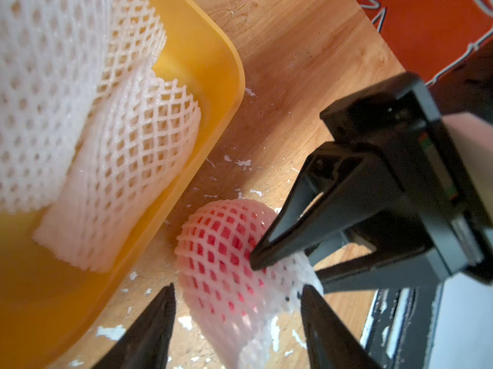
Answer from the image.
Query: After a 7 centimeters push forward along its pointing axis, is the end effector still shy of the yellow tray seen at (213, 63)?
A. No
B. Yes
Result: B.
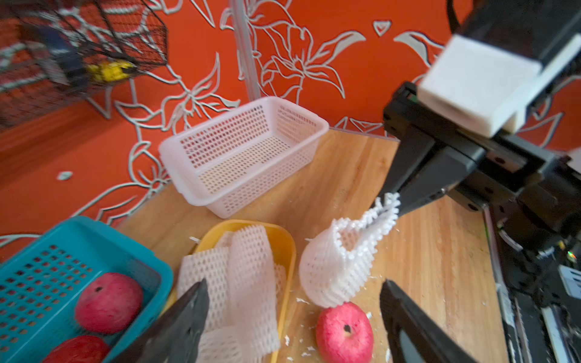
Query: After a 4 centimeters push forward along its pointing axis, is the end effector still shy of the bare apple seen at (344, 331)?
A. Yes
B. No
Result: A.
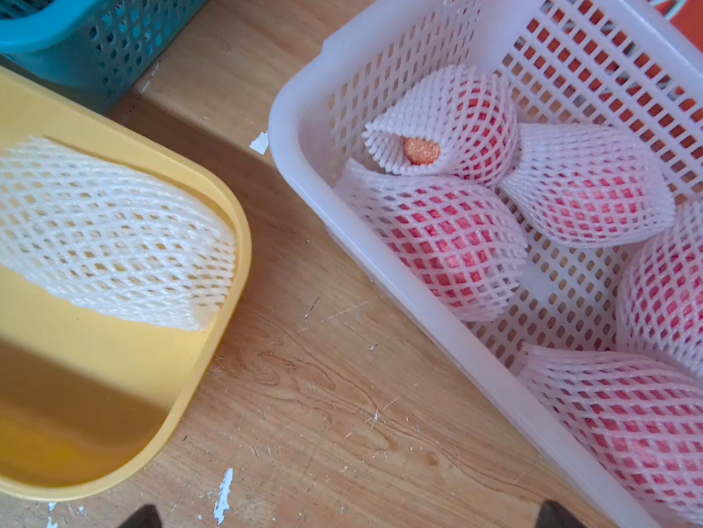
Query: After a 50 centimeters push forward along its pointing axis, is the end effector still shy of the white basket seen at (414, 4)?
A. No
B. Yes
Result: A.
